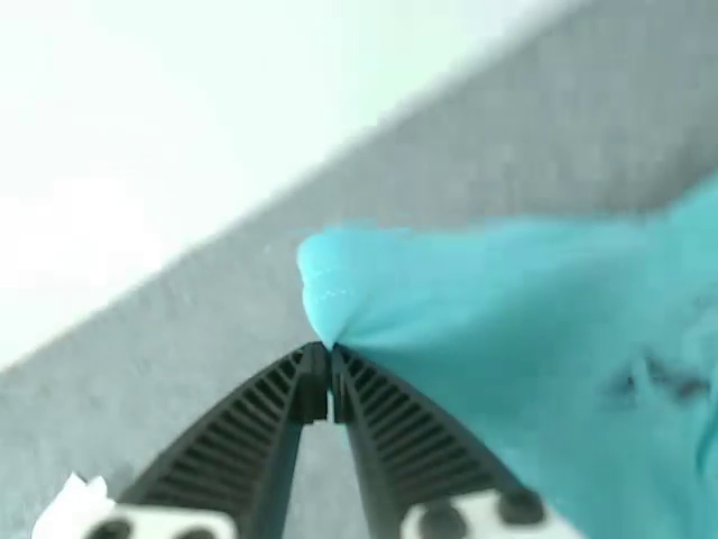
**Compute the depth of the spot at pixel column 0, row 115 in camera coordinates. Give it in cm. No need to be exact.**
36

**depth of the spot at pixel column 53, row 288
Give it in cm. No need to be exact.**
49

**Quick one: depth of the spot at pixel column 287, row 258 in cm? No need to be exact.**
49

